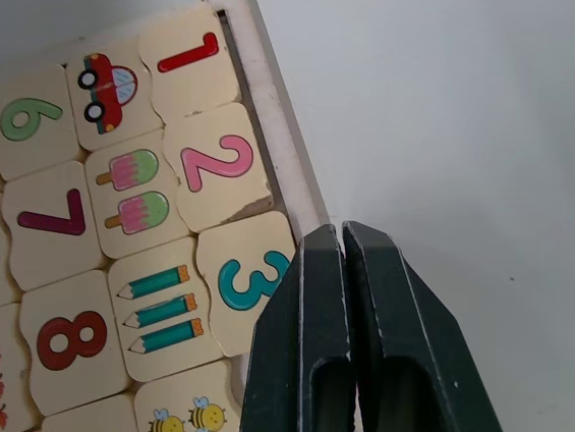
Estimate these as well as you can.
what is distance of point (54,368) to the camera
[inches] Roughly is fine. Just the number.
5

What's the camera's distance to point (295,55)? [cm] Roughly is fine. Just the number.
13

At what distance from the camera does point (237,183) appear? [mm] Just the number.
120

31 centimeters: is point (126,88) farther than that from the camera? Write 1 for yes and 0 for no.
0

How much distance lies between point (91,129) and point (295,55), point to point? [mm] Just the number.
71

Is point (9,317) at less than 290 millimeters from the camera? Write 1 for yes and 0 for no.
1

